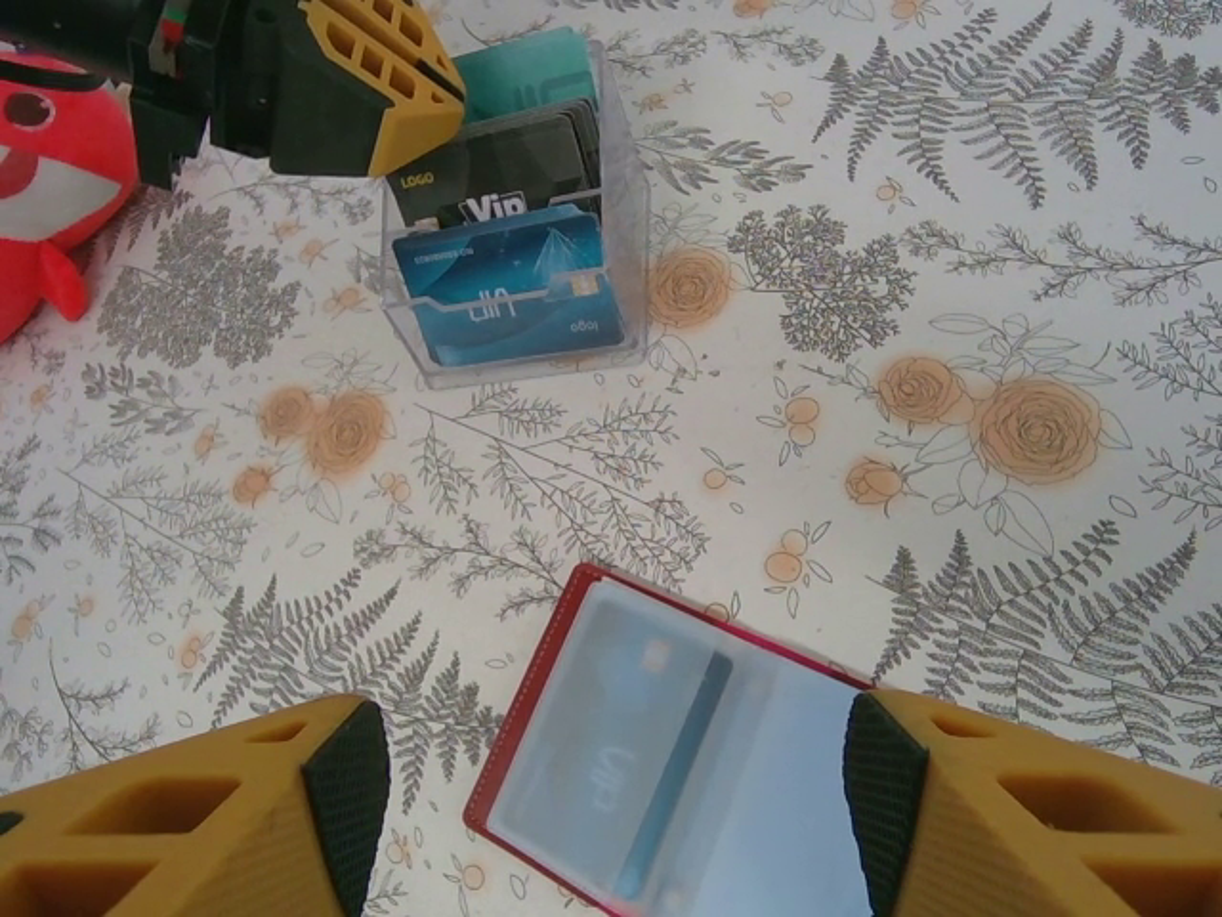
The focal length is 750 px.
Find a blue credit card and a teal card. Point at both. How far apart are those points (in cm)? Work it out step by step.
Blue credit card: at (541, 256), depth ≈ 30.4 cm
Teal card: at (545, 67), depth ≈ 30.7 cm
Difference in the image plane ≈ 7.9 cm
Depth difference = 30.7 - 30.4 = 0.3 cm
Total distance = √(difference in the image plane² + depth difference²) = √(7.9² + 0.3²) = 7.9 cm
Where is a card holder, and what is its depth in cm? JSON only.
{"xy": [659, 774], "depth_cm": 25.3}
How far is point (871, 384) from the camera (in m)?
0.28
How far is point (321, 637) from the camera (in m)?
0.33
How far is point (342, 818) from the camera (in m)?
0.08
